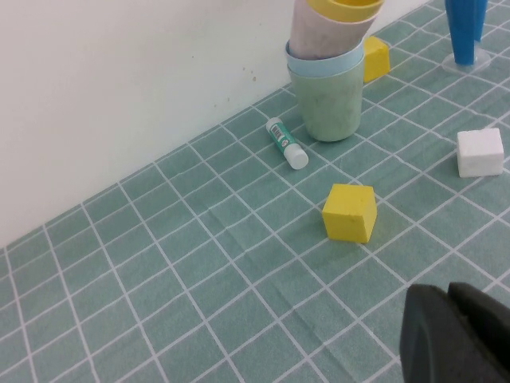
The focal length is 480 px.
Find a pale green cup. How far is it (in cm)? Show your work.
Location: (328, 100)
Opposite edges: (299, 107), (361, 97)
Size in pixels = √((361 - 299)² + (107 - 97)²) = 63 px
True size ≈ 6.3 cm
Depth = focal length · true size / size in pixels = 480 · 6.3 / 63 = 48.0 cm
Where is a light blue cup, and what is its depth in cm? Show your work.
Location: (335, 65)
Opposite edges: (287, 60), (362, 58)
Size in pixels = √((362 - 287)² + (60 - 58)²) = 75 px
True size ≈ 7.0 cm
Depth = focal length · true size / size in pixels = 480 · 7.0 / 75 = 44.8 cm
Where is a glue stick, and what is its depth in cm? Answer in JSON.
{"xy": [296, 157], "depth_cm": 49.9}
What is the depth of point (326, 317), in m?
0.372
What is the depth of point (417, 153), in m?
0.475
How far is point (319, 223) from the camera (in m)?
0.444
